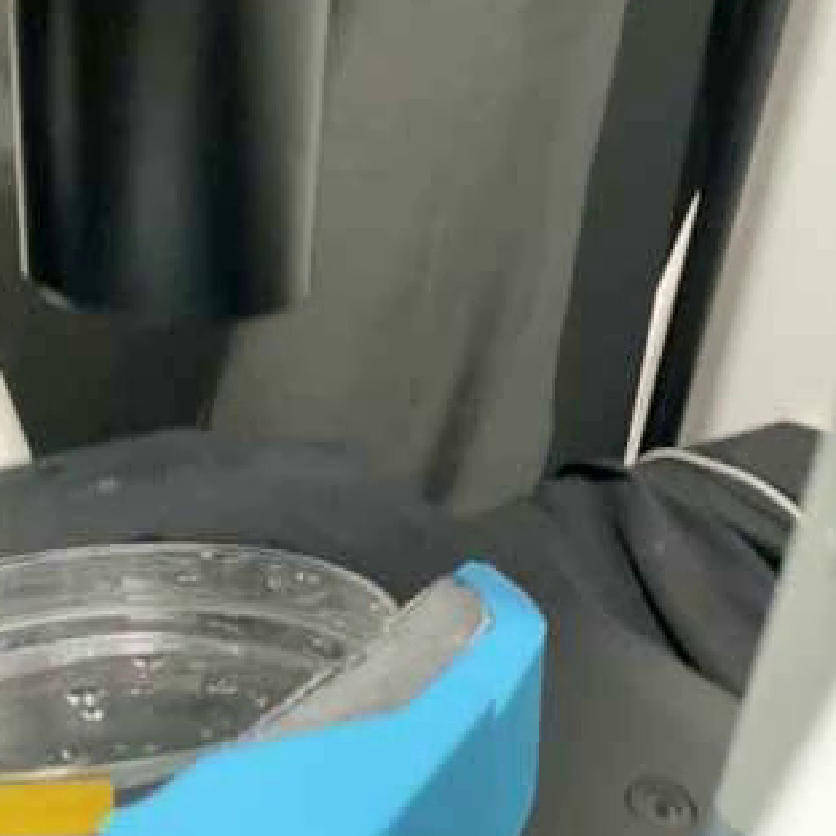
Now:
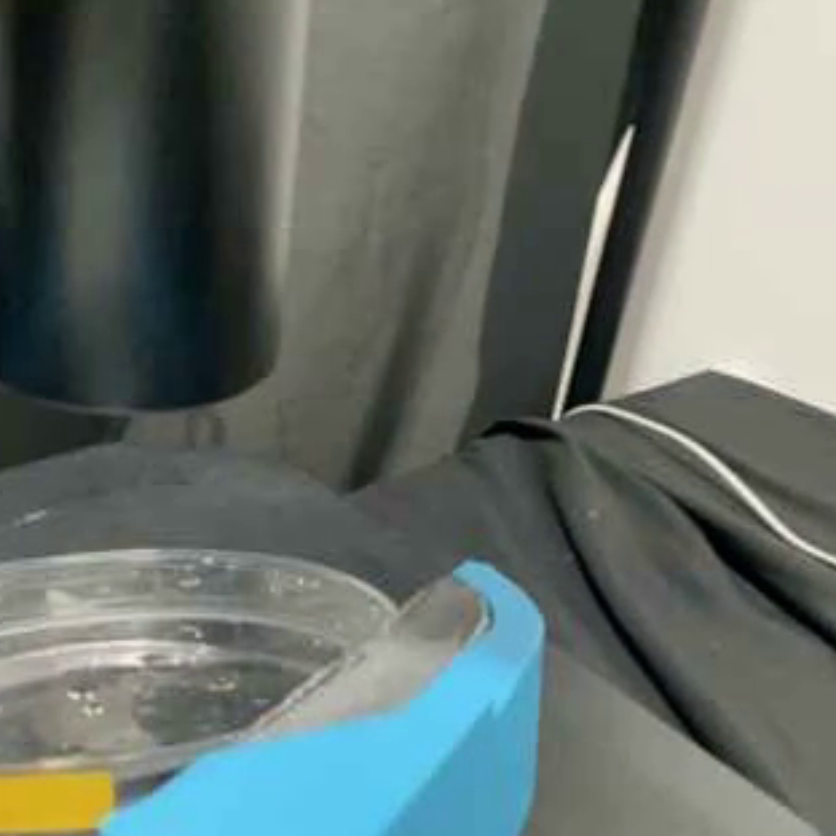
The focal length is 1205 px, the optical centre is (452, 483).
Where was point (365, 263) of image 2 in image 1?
[440, 317]
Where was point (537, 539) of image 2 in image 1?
[603, 573]
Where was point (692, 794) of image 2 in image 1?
[705, 727]
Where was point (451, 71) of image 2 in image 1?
[521, 131]
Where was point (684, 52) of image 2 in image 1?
[750, 108]
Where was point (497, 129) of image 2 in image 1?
[567, 187]
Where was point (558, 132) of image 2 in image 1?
[627, 189]
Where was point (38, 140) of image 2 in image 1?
[93, 80]
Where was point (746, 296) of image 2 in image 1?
[817, 343]
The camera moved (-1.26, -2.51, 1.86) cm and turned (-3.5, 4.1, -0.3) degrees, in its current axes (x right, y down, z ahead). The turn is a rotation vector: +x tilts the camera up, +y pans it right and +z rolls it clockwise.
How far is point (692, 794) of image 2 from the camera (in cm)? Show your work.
Same point in image 1: (705, 727)
Lens distortion: small
Corrected for the turn = (705, 727) rotated by (3.5, -4.1, 0.3) degrees = (613, 650)
Parallax in y = 650 − 794 = -144 px
Pixels from centre = 650 − 483 = 167 px
Depth = (focal length × move down − pixels from centre × move ahead) ÷ parallax = (1205 × (-2.51) − 167 × 1.86) ÷ (-144) = (-3024.55 − 310.62) ÷ (-144) = -3335.17 ÷ (-144) = 23.2 cm
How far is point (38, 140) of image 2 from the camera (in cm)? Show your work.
Same point in image 1: (93, 80)
Lens distortion: small
Corrected for the turn = (93, 80) rotated by (3.5, -4.1, 0.3) degrees = (-10, -17)
Parallax in y = -17 − 140 = -157 px
Pixels from centre = -17 − 483 = -500 px
Depth = (focal length × move down − pixels from centre × move ahead) ÷ parallax = (1205 × (-2.51) − (-500) × 1.86) ÷ (-157) = (-3024.55 − (-930)) ÷ (-157) = -2094.55 ÷ (-157) = 13.3 cm
